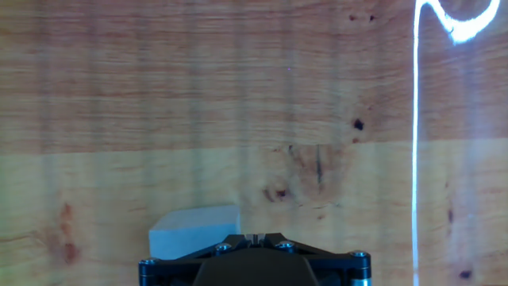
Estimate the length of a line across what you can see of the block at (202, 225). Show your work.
Physical size ≈ 6.7 cm
Endpoints: (149, 243), (239, 213)
Size in pixels = √((239 - 149)² + (243 - 213)²) = 95 px
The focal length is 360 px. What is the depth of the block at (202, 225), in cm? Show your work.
Depth = focal length · physical size / size in pixels = 360 · 6.7 / 95 = 25.4 cm
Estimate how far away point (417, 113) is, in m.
0.32
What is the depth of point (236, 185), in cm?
30.9
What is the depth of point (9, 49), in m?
0.29
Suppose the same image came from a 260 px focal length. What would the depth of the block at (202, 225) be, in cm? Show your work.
Depth = focal length · physical size / size in pixels = 260 · 6.7 / 95 = 18.3 cm
